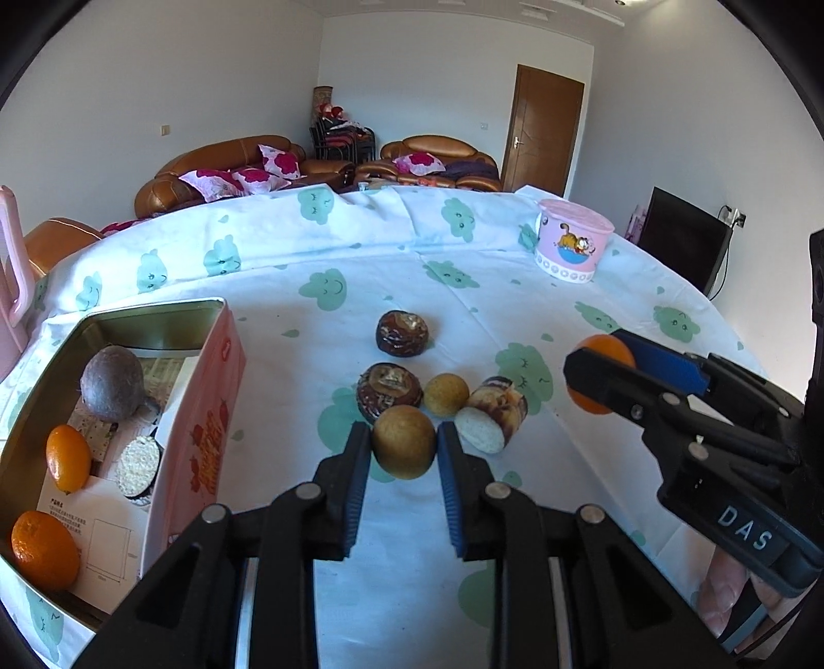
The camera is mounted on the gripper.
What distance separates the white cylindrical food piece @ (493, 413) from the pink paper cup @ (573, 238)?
0.277 meters.
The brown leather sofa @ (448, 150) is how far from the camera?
3.044 meters.
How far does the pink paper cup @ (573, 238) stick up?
0.079 meters.
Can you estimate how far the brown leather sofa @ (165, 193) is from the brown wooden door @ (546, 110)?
4.147 meters.
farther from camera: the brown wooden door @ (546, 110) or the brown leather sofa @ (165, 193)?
The brown wooden door.
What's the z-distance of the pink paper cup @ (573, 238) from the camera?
0.310 meters.
